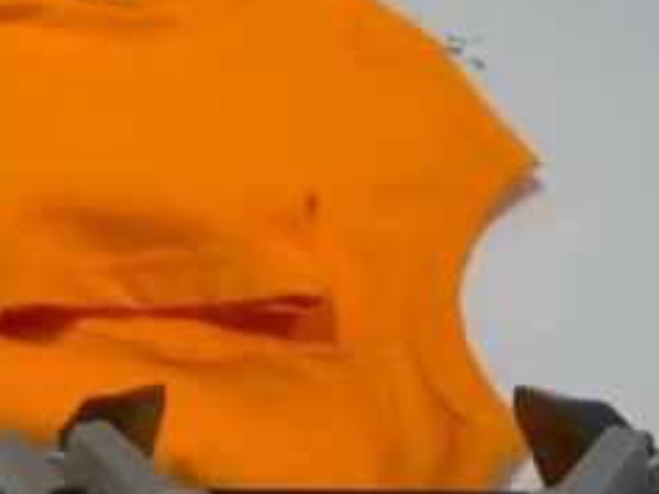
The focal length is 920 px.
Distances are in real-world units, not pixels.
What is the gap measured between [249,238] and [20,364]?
84 mm

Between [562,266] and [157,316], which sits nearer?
[157,316]

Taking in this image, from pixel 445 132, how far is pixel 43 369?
0.196 metres

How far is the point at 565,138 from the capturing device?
1.316 feet

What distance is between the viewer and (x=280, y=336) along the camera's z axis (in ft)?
0.943

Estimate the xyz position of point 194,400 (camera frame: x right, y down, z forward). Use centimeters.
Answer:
(-3.9, 4.4, 26.7)

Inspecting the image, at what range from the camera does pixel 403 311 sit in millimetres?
298

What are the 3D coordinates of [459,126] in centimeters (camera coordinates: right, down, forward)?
(5.5, -5.1, 39.2)

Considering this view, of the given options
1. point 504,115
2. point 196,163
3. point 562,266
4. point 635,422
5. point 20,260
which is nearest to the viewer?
point 635,422

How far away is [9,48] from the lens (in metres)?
0.446

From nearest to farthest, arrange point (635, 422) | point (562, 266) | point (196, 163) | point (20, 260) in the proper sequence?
point (635, 422) < point (20, 260) < point (562, 266) < point (196, 163)

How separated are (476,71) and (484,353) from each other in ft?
0.651

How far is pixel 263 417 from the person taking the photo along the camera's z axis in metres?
0.258

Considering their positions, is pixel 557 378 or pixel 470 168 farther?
pixel 470 168

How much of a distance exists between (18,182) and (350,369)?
15.4 cm

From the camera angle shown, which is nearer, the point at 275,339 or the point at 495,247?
the point at 275,339

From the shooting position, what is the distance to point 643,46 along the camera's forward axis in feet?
1.579

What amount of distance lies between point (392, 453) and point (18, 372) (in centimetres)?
11.2

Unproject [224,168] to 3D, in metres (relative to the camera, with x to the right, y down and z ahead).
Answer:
(-0.042, -0.031, 0.363)

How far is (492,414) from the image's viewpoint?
10.44 inches

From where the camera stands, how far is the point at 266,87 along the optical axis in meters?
0.423

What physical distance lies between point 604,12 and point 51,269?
0.354 meters

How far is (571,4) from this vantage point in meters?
0.524
